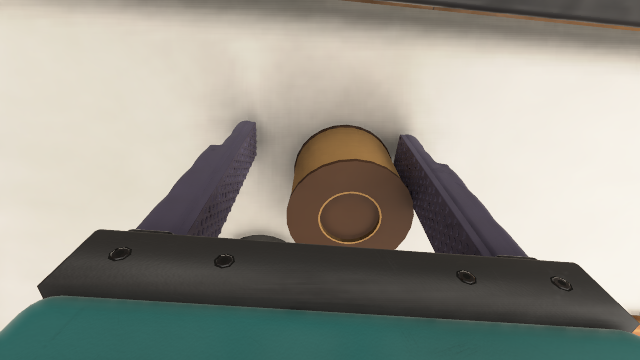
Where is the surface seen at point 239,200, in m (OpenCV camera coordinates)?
(-0.063, 0.016, 0.237)

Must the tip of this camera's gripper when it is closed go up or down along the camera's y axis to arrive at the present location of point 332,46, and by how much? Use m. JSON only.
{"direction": "up", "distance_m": 0.058}

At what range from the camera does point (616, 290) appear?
28.3 centimetres

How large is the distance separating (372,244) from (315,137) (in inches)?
3.15

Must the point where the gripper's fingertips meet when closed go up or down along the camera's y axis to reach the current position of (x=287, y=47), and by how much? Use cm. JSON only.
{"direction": "up", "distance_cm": 5.7}

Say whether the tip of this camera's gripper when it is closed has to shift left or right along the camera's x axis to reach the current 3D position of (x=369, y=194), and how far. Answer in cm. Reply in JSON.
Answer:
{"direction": "right", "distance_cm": 2.2}

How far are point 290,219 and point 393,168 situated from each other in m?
0.066

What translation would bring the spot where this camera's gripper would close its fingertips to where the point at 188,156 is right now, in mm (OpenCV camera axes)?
(-100, 7, 13)

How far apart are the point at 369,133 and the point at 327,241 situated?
7.9 centimetres

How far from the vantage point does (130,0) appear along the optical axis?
7.06 inches

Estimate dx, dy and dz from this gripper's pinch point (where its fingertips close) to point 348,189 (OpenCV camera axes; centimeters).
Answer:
(1.1, 2.9, -4.4)

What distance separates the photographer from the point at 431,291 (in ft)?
0.227

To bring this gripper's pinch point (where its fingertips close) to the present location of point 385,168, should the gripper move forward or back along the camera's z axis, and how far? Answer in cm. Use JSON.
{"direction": "back", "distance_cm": 4.9}

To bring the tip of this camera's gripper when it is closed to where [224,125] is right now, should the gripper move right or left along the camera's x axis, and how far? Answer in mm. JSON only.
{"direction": "left", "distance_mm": 70}

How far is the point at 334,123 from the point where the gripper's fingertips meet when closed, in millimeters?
15

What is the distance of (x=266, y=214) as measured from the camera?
243 mm

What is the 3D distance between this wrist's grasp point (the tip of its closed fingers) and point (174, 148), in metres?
0.109

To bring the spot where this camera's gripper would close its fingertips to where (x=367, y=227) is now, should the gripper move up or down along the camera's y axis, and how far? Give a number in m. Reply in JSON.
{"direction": "down", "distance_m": 0.052}

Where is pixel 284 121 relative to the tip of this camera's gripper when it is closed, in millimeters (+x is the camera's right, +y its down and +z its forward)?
(-29, -16, 0)

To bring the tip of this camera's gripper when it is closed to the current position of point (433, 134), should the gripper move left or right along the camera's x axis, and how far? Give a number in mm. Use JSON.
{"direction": "right", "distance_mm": 74}
